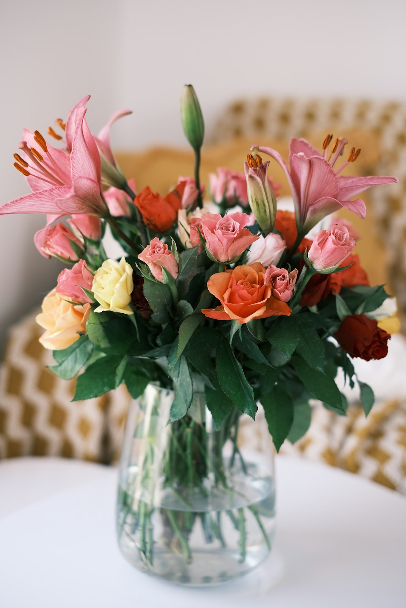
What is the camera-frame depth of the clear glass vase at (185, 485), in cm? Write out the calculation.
Edges: (172, 391), (172, 582)
Actual size across the view ≈ 22.6 cm
Size in pixels = 582 − 391 = 191 px
Focal length ≈ 560 px
Depth = focal length × actual size / size in pixels = 560 × 22.6 / 191 = 66.3 cm
